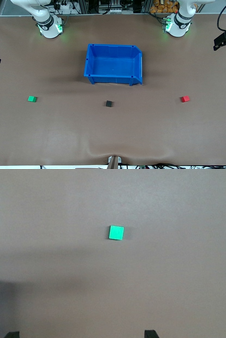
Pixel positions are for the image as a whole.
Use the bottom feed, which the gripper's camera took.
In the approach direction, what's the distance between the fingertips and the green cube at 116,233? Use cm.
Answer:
41.3
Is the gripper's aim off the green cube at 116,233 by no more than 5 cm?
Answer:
No
